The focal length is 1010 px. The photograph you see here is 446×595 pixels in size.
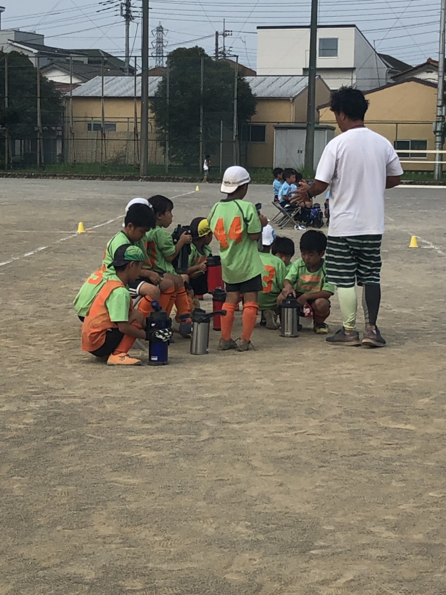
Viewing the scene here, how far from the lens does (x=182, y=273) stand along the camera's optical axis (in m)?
8.59

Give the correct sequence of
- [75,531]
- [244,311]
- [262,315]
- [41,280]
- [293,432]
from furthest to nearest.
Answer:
[41,280] → [262,315] → [244,311] → [293,432] → [75,531]

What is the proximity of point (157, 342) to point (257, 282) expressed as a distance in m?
1.05

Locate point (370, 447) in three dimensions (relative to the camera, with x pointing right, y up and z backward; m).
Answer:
(0.76, -0.76, -5.14)

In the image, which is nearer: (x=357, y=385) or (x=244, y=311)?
(x=357, y=385)

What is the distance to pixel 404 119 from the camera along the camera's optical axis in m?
58.6

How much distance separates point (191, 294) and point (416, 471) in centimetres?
430

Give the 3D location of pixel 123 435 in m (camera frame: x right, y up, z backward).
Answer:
(-0.52, -0.73, -5.31)

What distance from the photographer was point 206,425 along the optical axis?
552cm

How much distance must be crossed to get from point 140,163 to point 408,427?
42.8m

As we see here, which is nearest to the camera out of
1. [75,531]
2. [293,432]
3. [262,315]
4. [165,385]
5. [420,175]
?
[75,531]

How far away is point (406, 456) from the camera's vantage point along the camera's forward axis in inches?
196

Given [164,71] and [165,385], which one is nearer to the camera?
[165,385]

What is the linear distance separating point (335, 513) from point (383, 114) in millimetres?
56573

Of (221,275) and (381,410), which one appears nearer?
(381,410)

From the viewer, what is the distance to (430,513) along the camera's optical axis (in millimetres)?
4211

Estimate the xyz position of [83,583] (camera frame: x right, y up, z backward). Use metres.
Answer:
(-0.49, -1.00, -3.51)

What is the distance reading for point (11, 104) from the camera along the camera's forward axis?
5291cm

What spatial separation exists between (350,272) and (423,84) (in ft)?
172

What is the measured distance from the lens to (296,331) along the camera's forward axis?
8484mm

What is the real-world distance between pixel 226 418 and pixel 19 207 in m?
19.0

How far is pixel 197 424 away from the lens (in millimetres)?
5543

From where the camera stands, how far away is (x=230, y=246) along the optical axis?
24.8ft
